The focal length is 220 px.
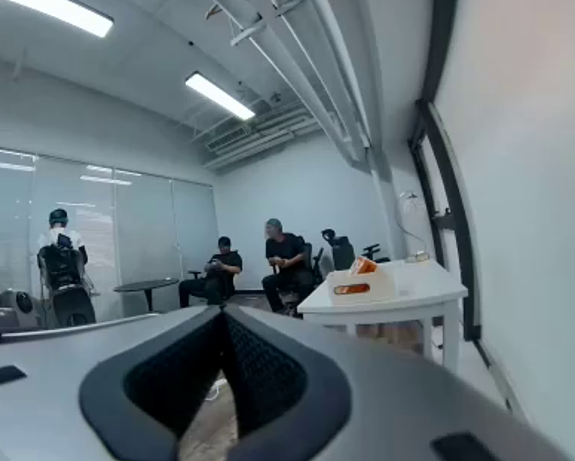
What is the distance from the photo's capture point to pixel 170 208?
3403 millimetres

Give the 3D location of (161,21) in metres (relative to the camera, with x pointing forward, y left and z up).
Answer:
(1.472, 1.201, 2.194)

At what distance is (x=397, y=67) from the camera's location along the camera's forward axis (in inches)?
40.48

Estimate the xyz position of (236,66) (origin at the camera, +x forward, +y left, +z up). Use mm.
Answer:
(2351, 552, 2099)

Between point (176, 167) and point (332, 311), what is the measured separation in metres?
3.797

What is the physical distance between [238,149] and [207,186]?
109.8 centimetres

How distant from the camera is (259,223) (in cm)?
428.5

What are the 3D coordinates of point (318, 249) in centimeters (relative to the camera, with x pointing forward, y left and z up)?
(391.9, -53.2, -31.6)

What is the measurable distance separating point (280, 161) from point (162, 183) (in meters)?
2.224

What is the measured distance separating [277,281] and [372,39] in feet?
8.680

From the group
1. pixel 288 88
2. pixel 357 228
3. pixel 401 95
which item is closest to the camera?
pixel 401 95

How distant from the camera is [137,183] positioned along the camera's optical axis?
2856 millimetres

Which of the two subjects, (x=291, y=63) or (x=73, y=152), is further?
(x=73, y=152)

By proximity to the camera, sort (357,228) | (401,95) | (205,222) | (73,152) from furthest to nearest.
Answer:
(205,222), (357,228), (73,152), (401,95)

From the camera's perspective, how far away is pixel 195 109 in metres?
3.264

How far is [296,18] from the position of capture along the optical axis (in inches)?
31.25

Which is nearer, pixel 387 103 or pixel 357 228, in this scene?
pixel 387 103

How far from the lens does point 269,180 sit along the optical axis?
4.231 m

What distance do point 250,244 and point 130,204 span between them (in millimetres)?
2345

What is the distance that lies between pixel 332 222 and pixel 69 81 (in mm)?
4744

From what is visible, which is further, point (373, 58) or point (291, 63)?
point (291, 63)

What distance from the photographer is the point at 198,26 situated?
5.206 feet

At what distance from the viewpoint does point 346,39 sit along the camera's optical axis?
1.033m
